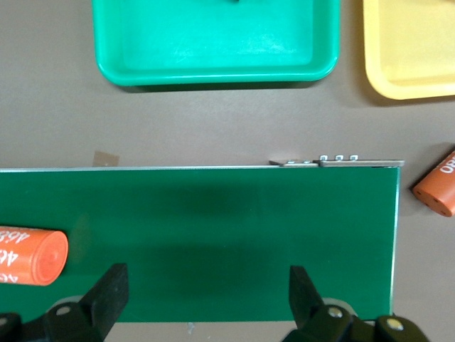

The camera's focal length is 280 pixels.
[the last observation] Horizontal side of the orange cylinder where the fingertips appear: right
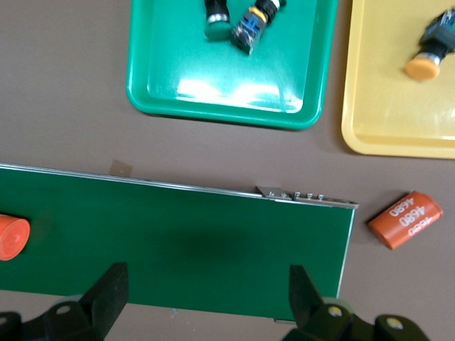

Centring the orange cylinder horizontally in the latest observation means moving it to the left.
